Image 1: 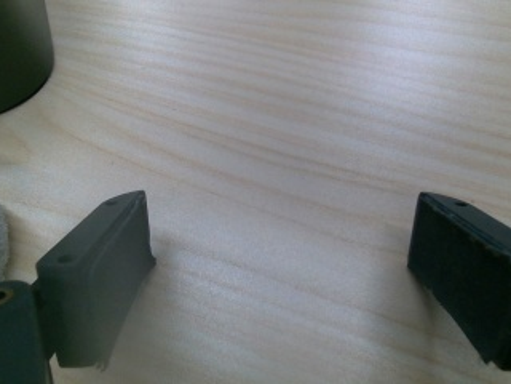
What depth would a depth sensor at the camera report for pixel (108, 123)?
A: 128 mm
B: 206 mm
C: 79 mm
A: 128 mm
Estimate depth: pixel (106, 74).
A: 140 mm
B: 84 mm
A: 140 mm
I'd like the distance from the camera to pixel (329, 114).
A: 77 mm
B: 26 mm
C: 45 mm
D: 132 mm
D: 132 mm
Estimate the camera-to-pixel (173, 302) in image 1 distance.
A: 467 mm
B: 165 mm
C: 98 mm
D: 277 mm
C: 98 mm
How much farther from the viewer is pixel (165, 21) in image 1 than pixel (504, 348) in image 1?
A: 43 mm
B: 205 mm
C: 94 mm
C: 94 mm
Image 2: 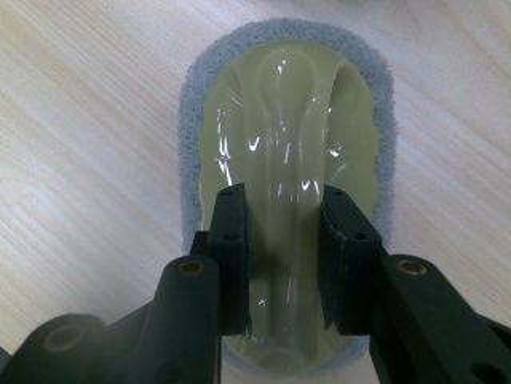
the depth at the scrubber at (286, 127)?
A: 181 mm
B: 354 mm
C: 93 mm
C: 93 mm
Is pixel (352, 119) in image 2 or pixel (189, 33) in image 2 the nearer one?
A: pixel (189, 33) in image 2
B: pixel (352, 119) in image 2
B: pixel (352, 119) in image 2
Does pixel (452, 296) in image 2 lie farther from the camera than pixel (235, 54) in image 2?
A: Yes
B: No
B: No
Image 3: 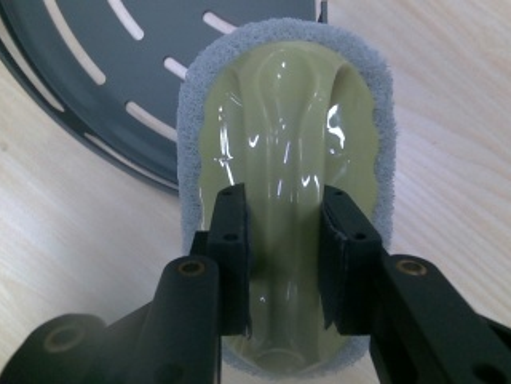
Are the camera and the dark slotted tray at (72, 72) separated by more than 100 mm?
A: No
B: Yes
B: Yes
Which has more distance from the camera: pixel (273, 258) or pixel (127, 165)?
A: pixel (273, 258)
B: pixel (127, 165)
B: pixel (127, 165)
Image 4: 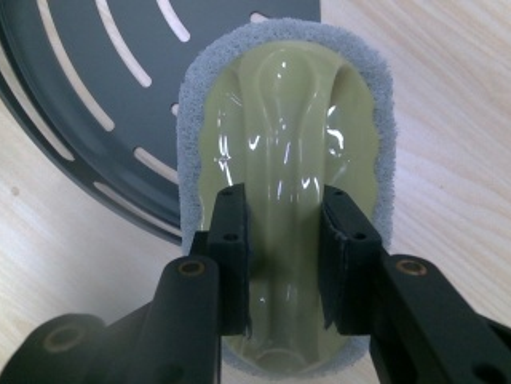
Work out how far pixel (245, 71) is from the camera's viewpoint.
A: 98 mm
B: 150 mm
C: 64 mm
A: 98 mm
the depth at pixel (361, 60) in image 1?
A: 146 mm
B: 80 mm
A: 146 mm
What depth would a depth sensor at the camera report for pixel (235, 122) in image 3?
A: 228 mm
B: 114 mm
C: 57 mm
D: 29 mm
B: 114 mm
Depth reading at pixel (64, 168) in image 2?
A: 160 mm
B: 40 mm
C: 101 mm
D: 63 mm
A: 160 mm
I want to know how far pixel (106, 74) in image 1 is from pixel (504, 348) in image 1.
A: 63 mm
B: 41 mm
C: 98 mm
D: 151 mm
D: 151 mm
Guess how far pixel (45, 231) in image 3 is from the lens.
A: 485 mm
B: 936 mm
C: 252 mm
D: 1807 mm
C: 252 mm
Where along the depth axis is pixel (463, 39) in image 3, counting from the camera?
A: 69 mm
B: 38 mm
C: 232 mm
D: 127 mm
C: 232 mm
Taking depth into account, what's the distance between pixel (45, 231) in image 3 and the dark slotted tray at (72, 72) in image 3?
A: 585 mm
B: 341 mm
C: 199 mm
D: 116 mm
D: 116 mm
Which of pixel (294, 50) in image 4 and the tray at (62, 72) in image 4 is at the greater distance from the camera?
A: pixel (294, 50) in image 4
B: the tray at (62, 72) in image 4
B: the tray at (62, 72) in image 4
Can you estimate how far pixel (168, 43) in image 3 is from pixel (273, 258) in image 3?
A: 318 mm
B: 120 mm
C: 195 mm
C: 195 mm
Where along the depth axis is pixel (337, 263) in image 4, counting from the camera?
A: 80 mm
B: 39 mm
A: 80 mm
